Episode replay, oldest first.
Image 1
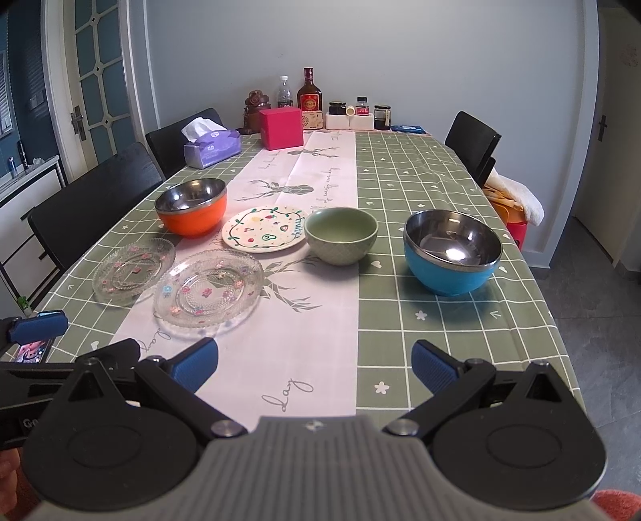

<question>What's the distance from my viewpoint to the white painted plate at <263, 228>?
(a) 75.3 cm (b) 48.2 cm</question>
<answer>(b)</answer>
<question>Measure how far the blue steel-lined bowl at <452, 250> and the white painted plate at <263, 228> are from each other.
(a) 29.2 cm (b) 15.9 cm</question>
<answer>(a)</answer>
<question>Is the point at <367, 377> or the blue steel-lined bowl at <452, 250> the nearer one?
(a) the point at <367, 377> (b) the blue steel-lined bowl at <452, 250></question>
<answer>(a)</answer>
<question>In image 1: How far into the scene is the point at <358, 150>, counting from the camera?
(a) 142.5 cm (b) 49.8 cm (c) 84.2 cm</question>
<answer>(c)</answer>
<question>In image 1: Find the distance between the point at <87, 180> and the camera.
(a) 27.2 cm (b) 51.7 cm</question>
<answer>(b)</answer>
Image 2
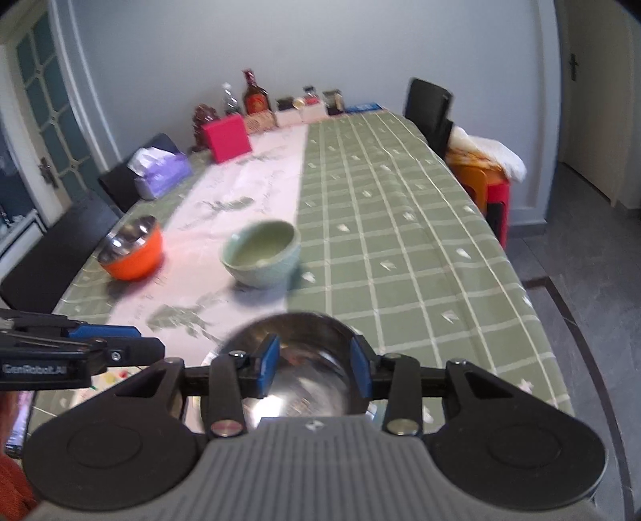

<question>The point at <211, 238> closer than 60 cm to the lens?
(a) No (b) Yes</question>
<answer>(b)</answer>
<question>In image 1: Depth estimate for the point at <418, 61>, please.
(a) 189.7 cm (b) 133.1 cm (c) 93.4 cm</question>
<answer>(c)</answer>
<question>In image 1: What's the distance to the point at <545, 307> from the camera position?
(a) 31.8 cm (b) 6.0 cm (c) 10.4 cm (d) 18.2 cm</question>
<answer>(a)</answer>
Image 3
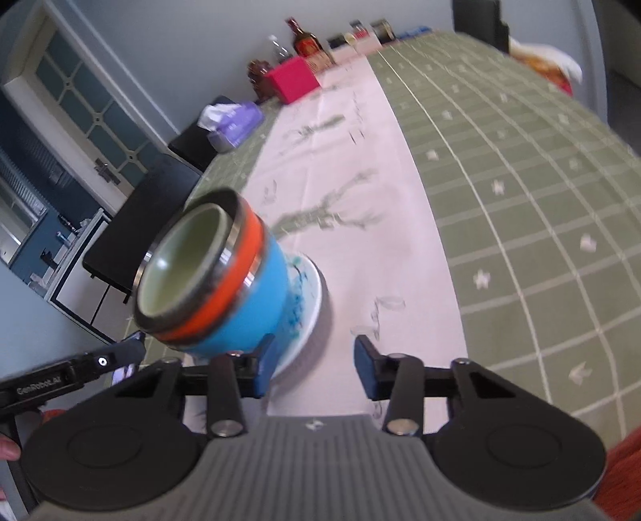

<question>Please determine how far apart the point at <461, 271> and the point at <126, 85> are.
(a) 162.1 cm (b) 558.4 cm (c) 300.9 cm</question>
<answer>(a)</answer>
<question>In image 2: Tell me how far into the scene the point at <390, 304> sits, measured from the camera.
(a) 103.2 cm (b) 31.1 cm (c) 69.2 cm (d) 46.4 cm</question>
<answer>(b)</answer>
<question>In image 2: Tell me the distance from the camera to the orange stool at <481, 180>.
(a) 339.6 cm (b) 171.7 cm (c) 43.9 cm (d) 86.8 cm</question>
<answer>(d)</answer>
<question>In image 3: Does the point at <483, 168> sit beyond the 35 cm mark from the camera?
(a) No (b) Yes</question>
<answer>(a)</answer>
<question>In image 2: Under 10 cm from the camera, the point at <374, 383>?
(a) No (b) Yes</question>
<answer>(b)</answer>
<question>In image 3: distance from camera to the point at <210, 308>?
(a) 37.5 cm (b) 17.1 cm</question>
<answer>(b)</answer>
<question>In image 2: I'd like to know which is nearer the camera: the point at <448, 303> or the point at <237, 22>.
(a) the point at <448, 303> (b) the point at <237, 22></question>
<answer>(a)</answer>
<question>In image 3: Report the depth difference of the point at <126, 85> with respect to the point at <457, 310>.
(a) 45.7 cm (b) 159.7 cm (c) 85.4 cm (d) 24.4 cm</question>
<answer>(c)</answer>
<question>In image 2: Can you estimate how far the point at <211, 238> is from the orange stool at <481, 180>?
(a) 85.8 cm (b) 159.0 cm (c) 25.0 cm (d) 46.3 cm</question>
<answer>(a)</answer>
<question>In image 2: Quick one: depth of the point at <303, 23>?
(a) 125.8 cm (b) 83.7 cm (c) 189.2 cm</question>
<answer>(b)</answer>
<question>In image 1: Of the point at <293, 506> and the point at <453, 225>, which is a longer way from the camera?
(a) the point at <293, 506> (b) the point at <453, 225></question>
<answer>(b)</answer>
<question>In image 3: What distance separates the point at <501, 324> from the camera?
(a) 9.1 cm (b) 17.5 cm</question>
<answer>(b)</answer>
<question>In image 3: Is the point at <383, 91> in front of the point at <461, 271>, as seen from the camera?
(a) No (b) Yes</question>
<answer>(a)</answer>
